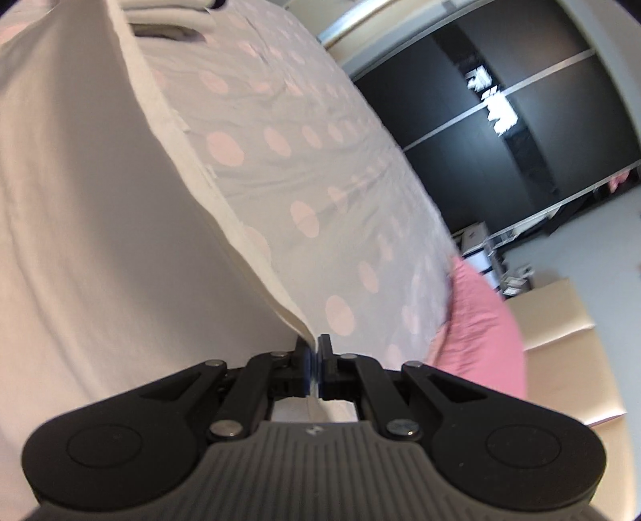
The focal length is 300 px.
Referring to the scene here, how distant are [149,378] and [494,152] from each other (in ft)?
7.332

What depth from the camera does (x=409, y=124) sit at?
190.7cm

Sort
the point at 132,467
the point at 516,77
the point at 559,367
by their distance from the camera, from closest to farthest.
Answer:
the point at 132,467 → the point at 559,367 → the point at 516,77

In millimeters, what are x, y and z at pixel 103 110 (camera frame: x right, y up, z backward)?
(-268, 200, -265)

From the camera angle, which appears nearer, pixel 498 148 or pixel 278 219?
pixel 278 219

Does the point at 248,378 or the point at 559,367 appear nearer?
the point at 248,378

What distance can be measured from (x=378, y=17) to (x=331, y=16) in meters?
0.372

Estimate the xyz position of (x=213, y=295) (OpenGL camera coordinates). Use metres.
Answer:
(-0.115, -0.027, -0.318)

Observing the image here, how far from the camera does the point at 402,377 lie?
0.276 ft

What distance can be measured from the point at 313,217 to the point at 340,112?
541 millimetres

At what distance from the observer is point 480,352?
0.666 m

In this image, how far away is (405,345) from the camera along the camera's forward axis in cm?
61.8

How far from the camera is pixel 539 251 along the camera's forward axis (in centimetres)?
166.6

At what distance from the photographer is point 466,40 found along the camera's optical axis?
4.692 ft

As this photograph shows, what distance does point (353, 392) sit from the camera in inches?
3.57

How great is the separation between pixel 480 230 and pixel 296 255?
1554 mm

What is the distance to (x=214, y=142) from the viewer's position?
0.407 metres

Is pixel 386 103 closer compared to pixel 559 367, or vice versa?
pixel 559 367

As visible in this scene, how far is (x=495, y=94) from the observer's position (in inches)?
60.35

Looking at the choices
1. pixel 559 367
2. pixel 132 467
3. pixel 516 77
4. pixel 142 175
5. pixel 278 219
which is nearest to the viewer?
pixel 132 467

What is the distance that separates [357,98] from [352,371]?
1.269 metres

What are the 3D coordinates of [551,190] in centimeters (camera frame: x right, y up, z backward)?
(168.1, 58.1, -161.6)

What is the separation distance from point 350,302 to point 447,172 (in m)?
1.825
